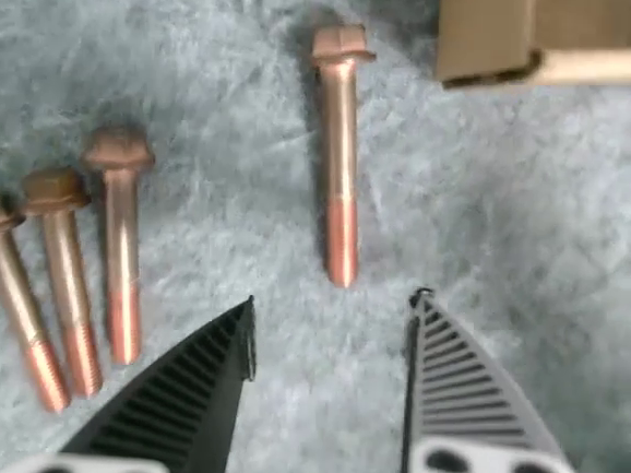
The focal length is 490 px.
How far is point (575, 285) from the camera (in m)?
0.159
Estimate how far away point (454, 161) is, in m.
0.148
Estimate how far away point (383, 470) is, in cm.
17.9
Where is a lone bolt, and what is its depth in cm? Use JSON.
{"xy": [337, 160], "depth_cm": 14.2}
